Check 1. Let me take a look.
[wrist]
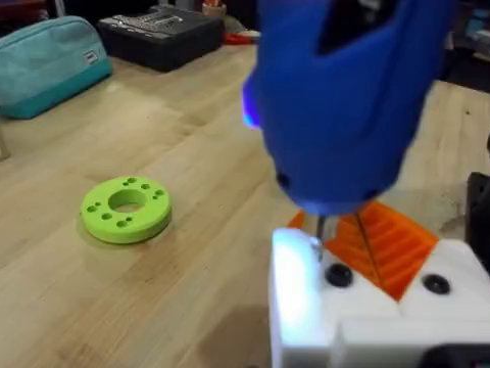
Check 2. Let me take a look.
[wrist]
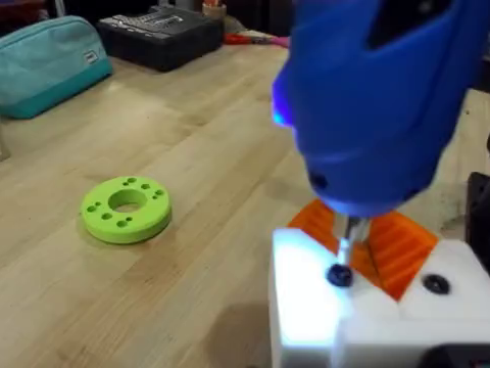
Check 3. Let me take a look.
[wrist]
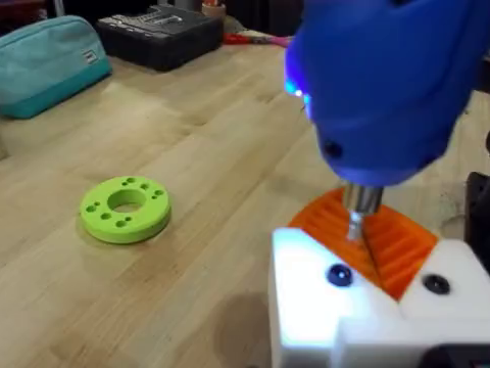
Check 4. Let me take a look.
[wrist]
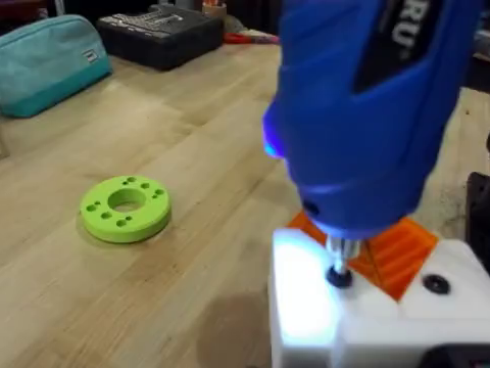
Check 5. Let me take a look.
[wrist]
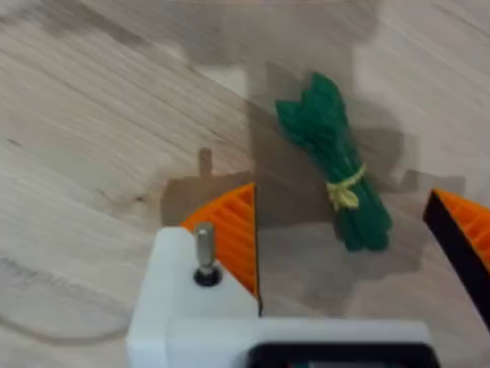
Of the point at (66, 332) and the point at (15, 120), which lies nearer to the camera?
point at (15, 120)
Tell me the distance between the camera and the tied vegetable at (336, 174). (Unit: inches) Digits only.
7.5
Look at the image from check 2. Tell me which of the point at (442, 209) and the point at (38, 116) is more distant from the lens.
point at (38, 116)
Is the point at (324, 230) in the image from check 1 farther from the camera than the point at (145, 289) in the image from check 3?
nope
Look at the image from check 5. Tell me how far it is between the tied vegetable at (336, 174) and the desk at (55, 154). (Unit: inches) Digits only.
5.7
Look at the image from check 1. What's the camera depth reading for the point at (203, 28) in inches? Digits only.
30.7
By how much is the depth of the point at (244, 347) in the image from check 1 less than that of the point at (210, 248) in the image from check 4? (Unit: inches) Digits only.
3.1
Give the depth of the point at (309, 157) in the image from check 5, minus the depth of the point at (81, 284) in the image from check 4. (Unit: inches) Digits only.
-4.6
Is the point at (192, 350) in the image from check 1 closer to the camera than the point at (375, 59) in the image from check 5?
nope
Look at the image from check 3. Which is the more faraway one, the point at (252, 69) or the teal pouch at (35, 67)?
point at (252, 69)
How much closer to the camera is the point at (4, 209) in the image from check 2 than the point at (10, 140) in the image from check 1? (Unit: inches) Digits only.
3.9
